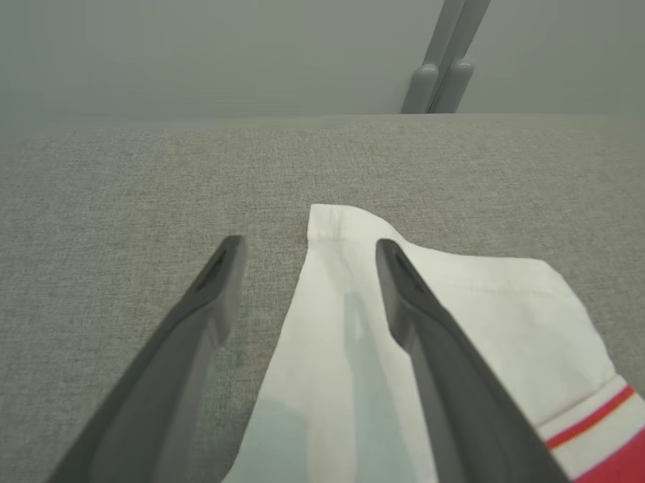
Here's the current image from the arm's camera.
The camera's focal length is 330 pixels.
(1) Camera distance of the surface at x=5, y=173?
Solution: Looks like 152 millimetres.
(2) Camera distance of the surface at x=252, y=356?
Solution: Looks like 120 millimetres.
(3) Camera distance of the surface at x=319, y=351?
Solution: Looks like 122 millimetres.
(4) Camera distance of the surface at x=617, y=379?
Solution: Looks like 125 millimetres.
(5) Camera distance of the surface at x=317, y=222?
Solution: Looks like 151 millimetres.
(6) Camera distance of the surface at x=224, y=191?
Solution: Looks like 159 millimetres.
